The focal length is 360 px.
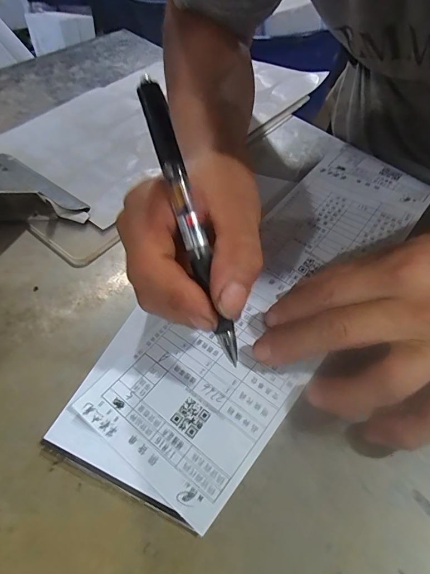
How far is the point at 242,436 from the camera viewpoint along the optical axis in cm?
18.2

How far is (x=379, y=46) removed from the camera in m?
0.299

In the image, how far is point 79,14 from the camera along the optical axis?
3.981 ft

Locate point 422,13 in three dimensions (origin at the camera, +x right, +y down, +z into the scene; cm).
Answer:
(14.5, -19.1, 25.2)

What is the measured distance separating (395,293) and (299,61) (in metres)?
1.570

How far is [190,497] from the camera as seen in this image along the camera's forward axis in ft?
0.548

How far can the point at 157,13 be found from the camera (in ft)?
6.900

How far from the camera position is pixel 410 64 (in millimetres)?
297

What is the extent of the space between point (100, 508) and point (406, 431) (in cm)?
14.6

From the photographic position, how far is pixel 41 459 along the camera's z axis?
7.26 inches

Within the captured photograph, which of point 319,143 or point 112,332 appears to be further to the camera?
point 319,143

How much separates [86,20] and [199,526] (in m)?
1.518

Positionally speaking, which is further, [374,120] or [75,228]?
[374,120]

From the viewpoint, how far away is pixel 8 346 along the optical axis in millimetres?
229

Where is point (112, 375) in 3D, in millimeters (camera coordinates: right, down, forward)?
(-59, 51, 206)

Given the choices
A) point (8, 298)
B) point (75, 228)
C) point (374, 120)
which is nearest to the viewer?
point (8, 298)

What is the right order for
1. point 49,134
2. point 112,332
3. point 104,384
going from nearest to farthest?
1. point 104,384
2. point 112,332
3. point 49,134

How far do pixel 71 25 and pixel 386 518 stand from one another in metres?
1.524

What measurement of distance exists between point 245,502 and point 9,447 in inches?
4.97

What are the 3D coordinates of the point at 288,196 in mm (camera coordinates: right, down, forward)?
(59, -73, 289)

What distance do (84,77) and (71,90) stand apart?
3.9 cm

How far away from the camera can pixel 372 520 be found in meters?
0.158

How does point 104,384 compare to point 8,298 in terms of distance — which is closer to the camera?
point 104,384
